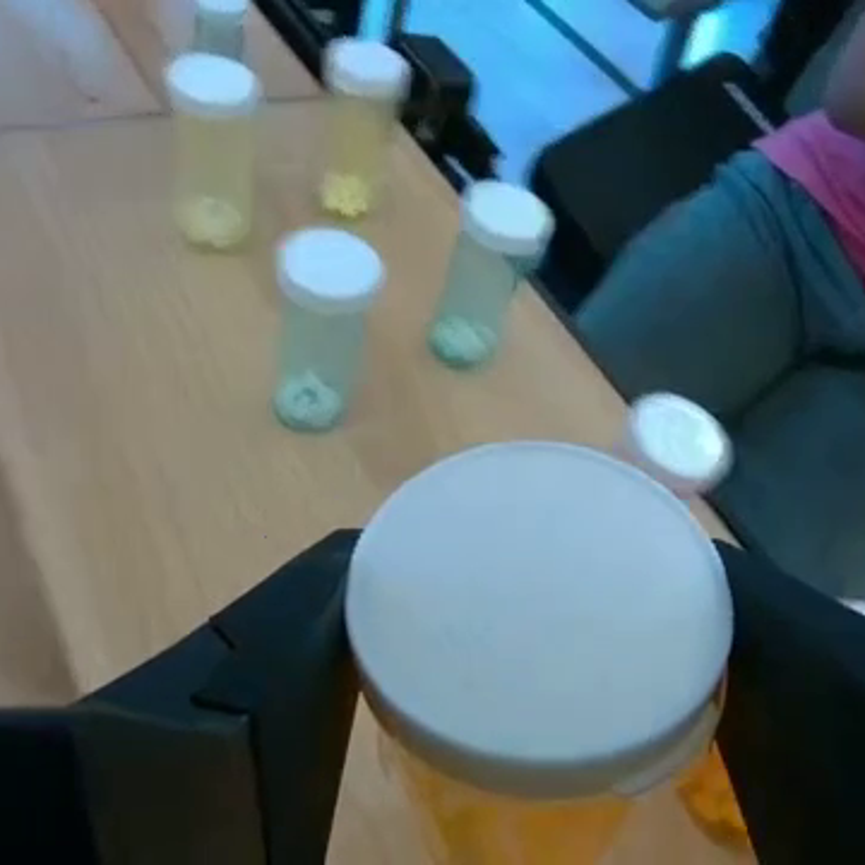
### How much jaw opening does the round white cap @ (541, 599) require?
4.3 cm.

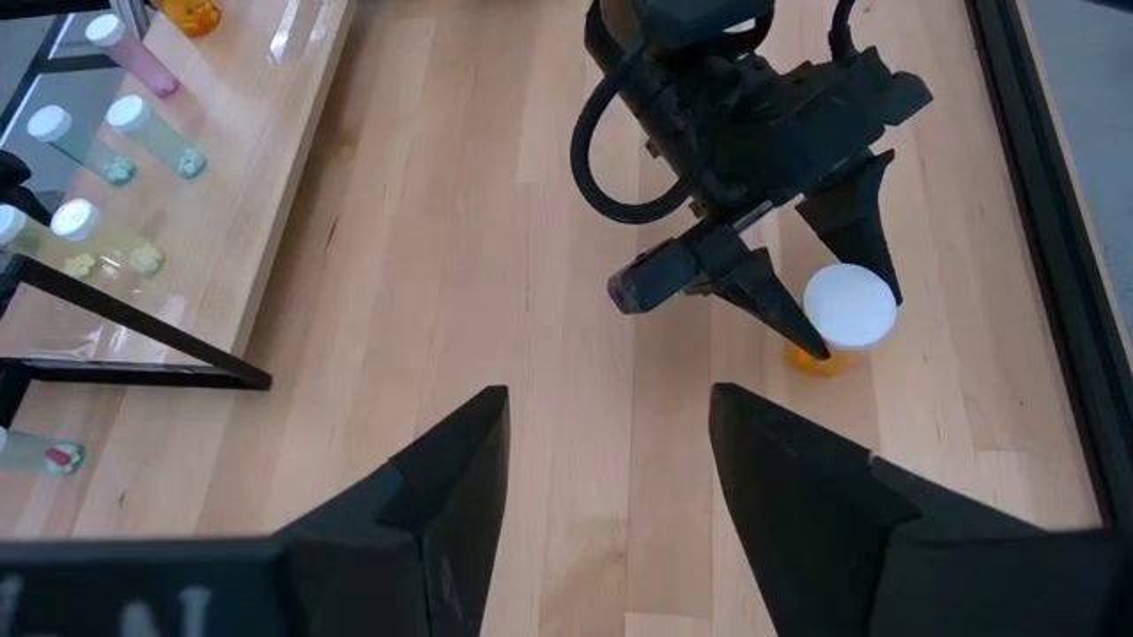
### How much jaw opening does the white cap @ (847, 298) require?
4.5 cm.

